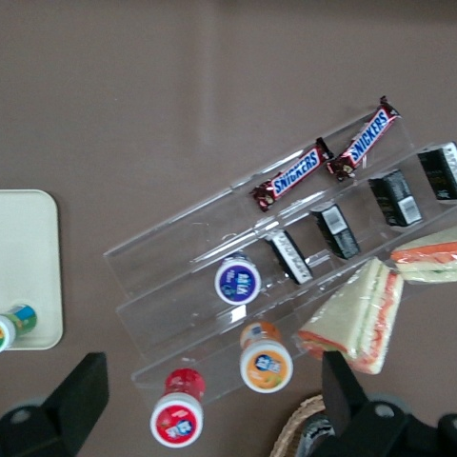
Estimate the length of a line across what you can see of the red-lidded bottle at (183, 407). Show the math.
True size ≈ 5.1 cm
Edges: (154, 406), (202, 409)
Size in pixels = √((202 − 154)² + (409 − 406)²) = 48 px
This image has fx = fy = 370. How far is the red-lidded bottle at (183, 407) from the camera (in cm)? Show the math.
Depth = focal length × true size ÷ size in pixels = 370 × 5.1 ÷ 48 = 39.3 cm
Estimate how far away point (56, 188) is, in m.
0.600
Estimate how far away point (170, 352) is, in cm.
62.2
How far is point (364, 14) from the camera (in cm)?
59.0
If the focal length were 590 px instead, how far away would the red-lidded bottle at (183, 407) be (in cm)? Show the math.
Depth = focal length × true size ÷ size in pixels = 590 × 5.1 ÷ 48 = 62.7 cm
